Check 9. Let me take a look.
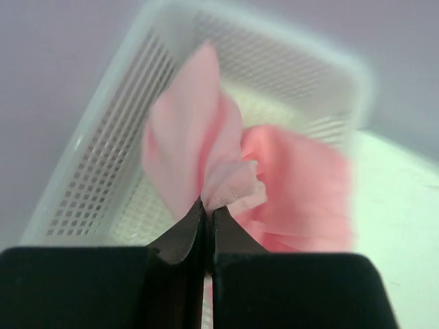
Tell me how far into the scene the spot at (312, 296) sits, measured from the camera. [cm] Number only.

3.1

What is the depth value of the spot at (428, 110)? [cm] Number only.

30.0

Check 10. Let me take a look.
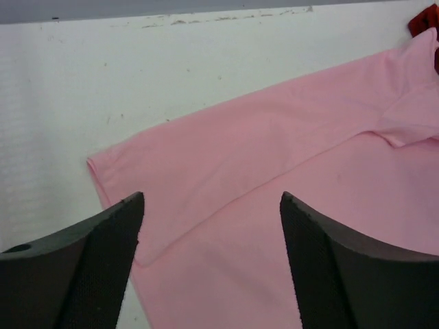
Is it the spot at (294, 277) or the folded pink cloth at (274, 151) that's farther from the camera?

folded pink cloth at (274, 151)

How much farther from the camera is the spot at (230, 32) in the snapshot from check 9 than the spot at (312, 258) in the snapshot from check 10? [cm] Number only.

19.9

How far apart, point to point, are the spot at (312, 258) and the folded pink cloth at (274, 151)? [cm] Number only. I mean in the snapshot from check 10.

25.6

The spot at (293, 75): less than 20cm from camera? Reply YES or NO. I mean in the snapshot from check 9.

NO.

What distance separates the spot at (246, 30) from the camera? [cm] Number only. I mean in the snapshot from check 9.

29.1

